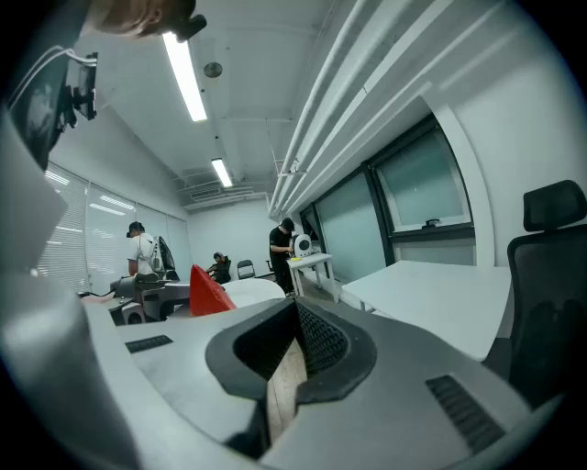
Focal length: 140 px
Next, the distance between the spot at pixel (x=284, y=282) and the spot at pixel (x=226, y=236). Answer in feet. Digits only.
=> 8.6
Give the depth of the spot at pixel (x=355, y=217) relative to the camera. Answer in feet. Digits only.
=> 6.2
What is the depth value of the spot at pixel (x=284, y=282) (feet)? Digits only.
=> 8.7
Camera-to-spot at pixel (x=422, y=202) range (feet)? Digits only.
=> 3.1
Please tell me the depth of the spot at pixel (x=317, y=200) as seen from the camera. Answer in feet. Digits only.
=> 9.0
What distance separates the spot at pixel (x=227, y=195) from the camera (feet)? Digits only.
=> 12.9
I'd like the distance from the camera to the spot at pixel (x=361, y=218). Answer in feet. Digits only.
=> 5.8
